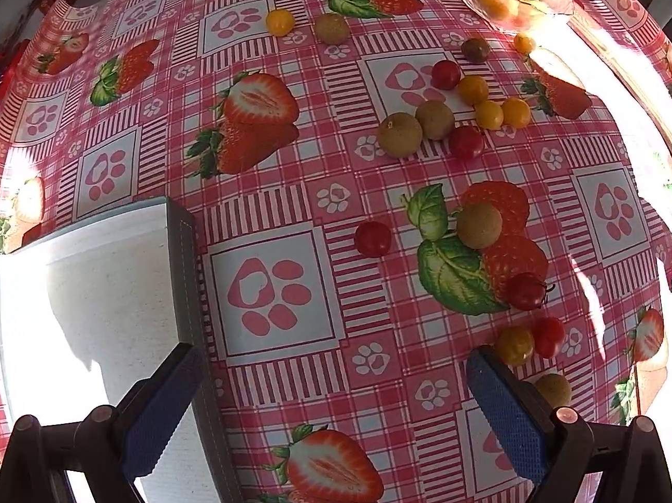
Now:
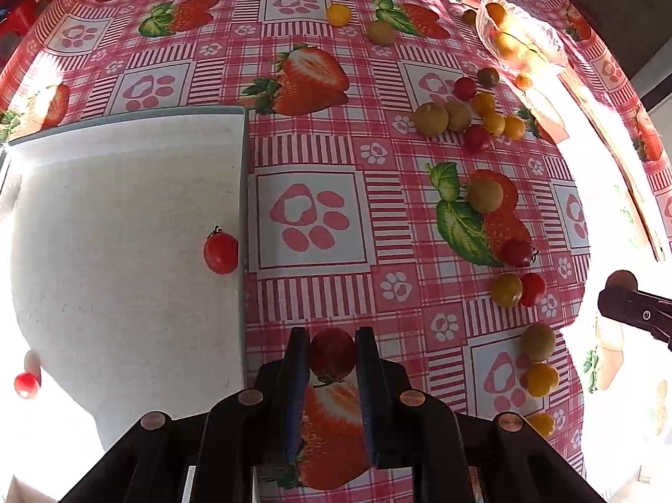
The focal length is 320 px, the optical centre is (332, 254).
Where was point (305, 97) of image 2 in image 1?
[250, 143]
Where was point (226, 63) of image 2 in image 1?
[169, 121]
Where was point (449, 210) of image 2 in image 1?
[435, 252]
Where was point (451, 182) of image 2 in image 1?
[436, 213]
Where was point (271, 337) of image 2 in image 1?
[248, 420]
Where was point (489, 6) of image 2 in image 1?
out of view
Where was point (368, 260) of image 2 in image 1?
[336, 334]
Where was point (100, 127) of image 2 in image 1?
[63, 236]
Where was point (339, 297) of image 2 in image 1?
[308, 378]
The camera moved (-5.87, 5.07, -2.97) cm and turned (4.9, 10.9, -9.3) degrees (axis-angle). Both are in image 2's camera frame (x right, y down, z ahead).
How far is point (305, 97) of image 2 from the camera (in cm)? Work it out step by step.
Match in image 1: (250, 143)
Lens distortion: too large to triangulate
Depth: about 21.7 cm
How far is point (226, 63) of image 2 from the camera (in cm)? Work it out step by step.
Match in image 1: (169, 121)
Lens distortion: too large to triangulate
Depth: about 21.9 cm
